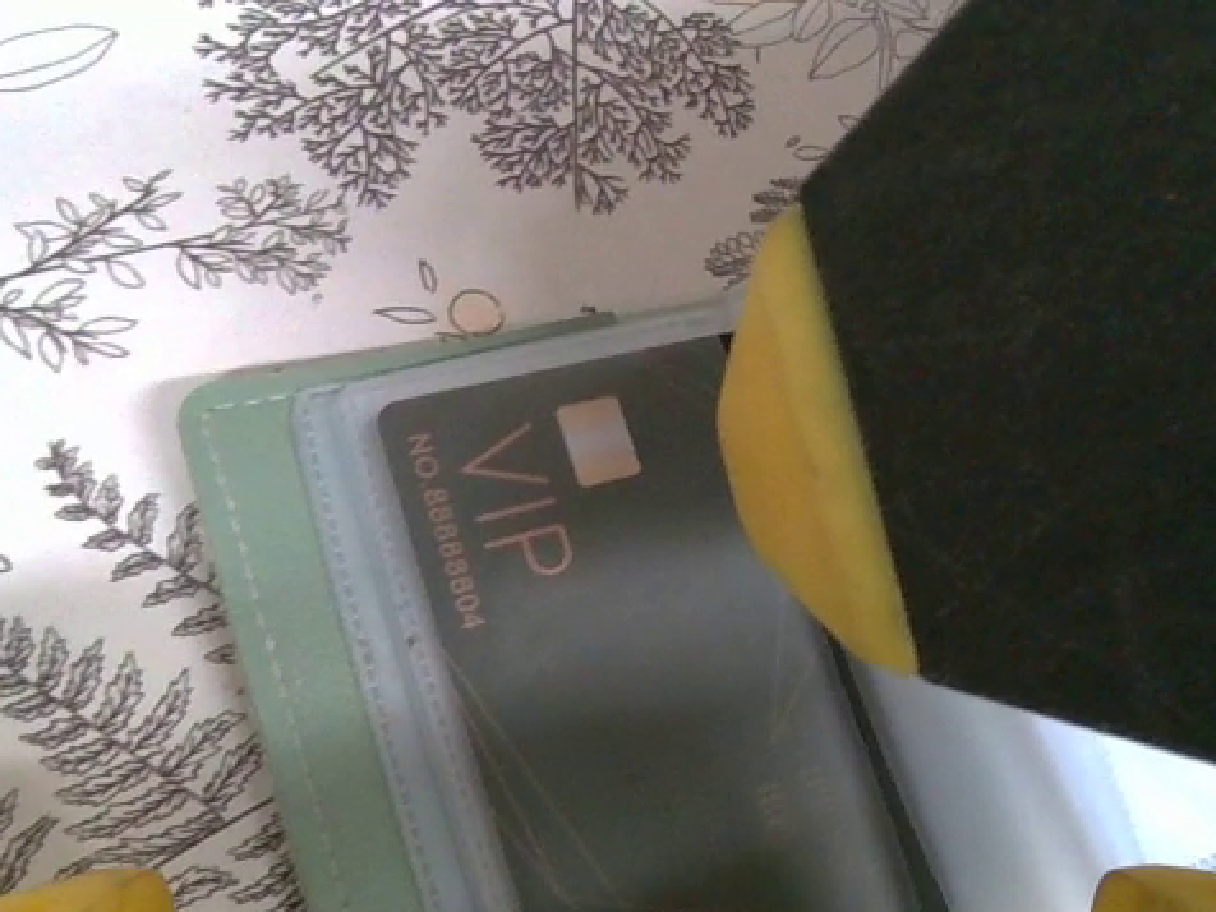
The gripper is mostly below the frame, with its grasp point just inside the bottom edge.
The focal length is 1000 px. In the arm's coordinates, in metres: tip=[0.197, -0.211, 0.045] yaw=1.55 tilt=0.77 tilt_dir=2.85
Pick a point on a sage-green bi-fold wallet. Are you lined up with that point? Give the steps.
Sage-green bi-fold wallet: at (634, 854)
Going straight down, the gripper lands at: (618, 894)
Gap right in the image ≈ 0.002 m
Gap up in the image ≈ 0.004 m
Image right, in the arm's axes = (cos(yaw), sin(yaw)) = (cos(1.55), sin(1.55)) = (0.021, 1.000)
Image up, in the arm's axes = (-sin(yaw), cos(yaw)) = (-1.000, 0.021)
Move = gap right · image right + gap up · image up = 0.002 · (0.021, 1.000) + 0.004 · (-1.000, 0.021) = (-0.004, 0.002) m
Goal = tip + move = (0.197, -0.211) + (-0.004, 0.002) = (0.193, -0.209) m
Length of the move = √((-0.004)² + 0.002²) = 0.004 m
Lined up (within 0.02 m)? 0.004 < 0.02, so yes
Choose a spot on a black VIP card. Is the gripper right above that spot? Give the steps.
Black VIP card: at (714, 887)
Going straight down, the gripper lands at: (618, 894)
Gap right in the image ≈ 0.012 m
Gap up in the image ≈ 0.000 m
Image right, in the arm's axes = (cos(yaw), sin(yaw)) = (cos(1.55), sin(1.55)) = (0.021, 1.000)
Image up, in the arm's axes = (-sin(yaw), cos(yaw)) = (-1.000, 0.021)
Move = gap right · image right + gap up · image up = 0.012 · (0.021, 1.000) + 0.000 · (-1.000, 0.021) = (0.000, 0.012) m
Goal = tip + move = (0.197, -0.211) + (0.000, 0.012) = (0.197, -0.199) m
Length of the move = √(0.000² + 0.012²) = 0.012 m
Lined up (within 0.02 m)? 0.012 < 0.02, so yes
